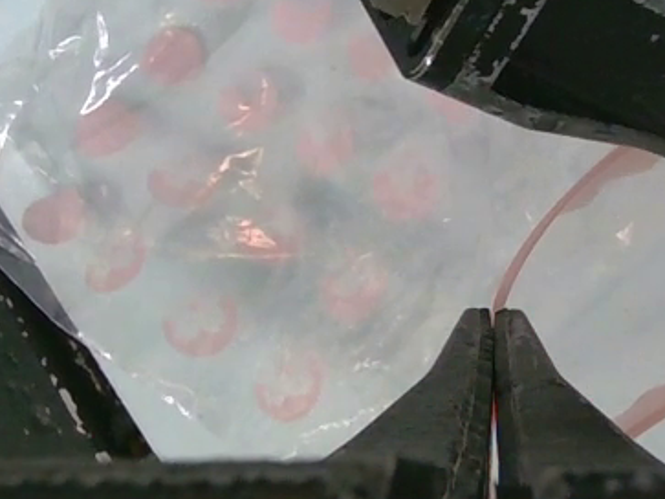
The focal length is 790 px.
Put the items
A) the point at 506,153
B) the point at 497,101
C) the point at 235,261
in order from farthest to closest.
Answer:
1. the point at 235,261
2. the point at 506,153
3. the point at 497,101

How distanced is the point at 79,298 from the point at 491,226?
164 mm

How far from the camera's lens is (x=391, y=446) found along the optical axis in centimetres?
8.3

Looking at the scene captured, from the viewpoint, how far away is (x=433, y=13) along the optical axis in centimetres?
10.1

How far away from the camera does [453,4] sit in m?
0.098

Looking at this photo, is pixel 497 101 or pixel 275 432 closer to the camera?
pixel 497 101

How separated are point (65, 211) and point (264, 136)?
0.085 metres

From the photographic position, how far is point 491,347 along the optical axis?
12.0 centimetres

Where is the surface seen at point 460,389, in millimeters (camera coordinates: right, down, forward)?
(17, 18, 100)

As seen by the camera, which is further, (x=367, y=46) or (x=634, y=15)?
(x=367, y=46)

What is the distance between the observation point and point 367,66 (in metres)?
0.320

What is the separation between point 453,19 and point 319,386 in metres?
0.223

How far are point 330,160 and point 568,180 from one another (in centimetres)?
9.4

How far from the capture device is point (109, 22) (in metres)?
0.351

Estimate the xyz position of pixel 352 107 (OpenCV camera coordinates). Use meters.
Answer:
(0.009, -0.057, 0.319)

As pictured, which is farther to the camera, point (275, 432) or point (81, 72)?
point (81, 72)

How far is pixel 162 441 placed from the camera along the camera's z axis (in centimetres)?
31.8

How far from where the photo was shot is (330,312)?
309mm

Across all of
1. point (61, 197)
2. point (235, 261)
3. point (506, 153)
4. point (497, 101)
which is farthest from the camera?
point (61, 197)

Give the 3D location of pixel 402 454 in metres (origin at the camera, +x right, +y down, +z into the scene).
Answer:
(0.007, 0.021, 0.080)

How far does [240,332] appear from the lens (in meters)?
0.316

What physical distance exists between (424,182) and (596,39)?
0.628 ft
